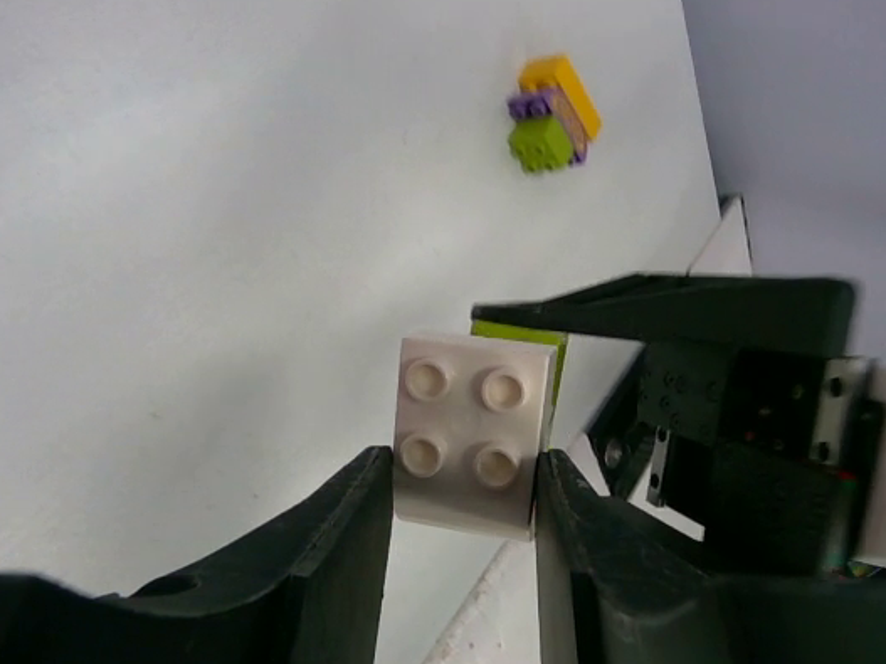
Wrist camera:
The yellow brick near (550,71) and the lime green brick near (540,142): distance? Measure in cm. Around 5 cm, point to point.
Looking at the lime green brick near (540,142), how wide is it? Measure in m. 0.04 m wide.
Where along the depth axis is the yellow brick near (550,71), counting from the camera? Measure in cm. 43 cm or so.
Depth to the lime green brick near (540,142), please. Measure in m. Roughly 0.43 m from the viewpoint.
